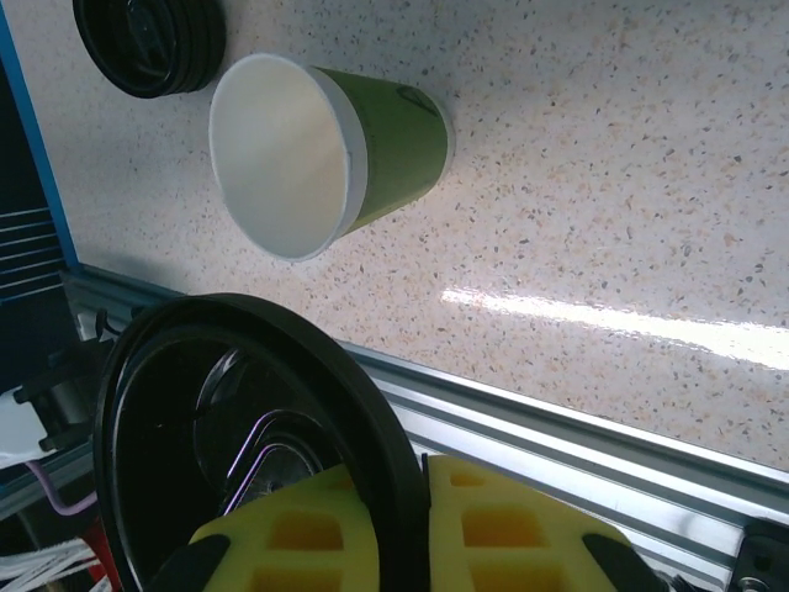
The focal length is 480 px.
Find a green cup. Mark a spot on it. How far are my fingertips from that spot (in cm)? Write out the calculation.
Where the fingertips would meet: pixel (403, 480), depth ≈ 9.3 cm
Green cup: pixel (322, 151), depth ≈ 28.1 cm
Forward = object depth - fingertip depth = 28.1 - 9.3 = 18.8 cm
Right of the fingertips ≈ -4.4 cm
Down from the fingertips ≈ -12.2 cm
Straight-line distance = √(forward² + right² + down²) = √(18.8² + (-4.4)² + (-12.2)²) = 22.8 cm
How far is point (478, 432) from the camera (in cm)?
33.5
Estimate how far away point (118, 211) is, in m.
0.535
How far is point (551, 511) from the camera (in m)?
0.069
